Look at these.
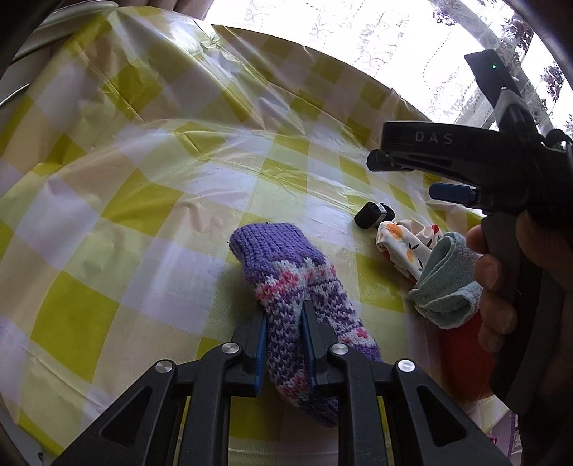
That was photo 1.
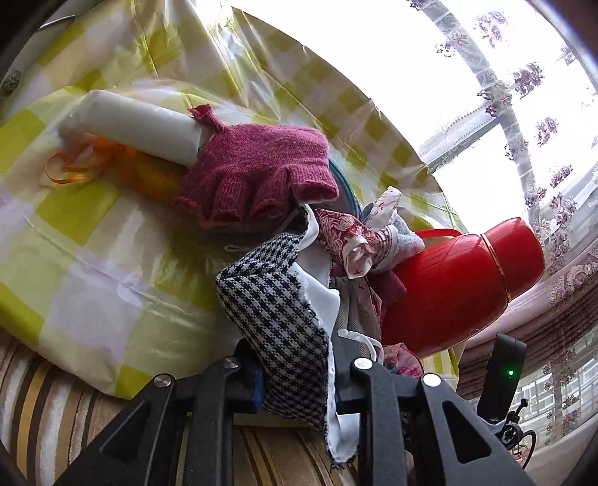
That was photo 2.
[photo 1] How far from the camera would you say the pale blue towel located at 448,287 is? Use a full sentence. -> The z-distance from the camera to the pale blue towel located at 448,287 is 15.4 cm.
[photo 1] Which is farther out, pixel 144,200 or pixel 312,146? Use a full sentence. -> Looking at pixel 144,200 and pixel 312,146, the one further back is pixel 312,146.
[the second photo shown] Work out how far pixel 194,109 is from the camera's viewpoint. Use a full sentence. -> Relative to the camera, pixel 194,109 sits at a depth of 14.6 cm.
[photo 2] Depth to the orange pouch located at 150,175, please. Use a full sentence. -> The distance between the lens and the orange pouch located at 150,175 is 14.2 cm.
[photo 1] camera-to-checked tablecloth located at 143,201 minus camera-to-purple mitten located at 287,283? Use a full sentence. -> Along the optical axis, the checked tablecloth located at 143,201 is offset behind the purple mitten located at 287,283 by 4.5 cm.
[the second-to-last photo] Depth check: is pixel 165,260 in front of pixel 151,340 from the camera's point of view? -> No
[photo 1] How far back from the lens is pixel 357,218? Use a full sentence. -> The distance from the camera to pixel 357,218 comes out to 23.8 cm.
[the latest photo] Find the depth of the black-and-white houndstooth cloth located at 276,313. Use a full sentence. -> The black-and-white houndstooth cloth located at 276,313 is at a depth of 8.1 cm.
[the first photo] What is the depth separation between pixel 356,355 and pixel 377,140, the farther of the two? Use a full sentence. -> From the viewpoint, pixel 377,140 is farther than pixel 356,355 by approximately 32.3 cm.
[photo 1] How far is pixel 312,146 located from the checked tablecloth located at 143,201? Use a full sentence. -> A straight line from pixel 312,146 to the checked tablecloth located at 143,201 would be 27.7 cm long.
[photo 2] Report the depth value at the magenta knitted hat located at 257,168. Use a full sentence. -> The magenta knitted hat located at 257,168 lies at roughly 15.0 cm from the camera.
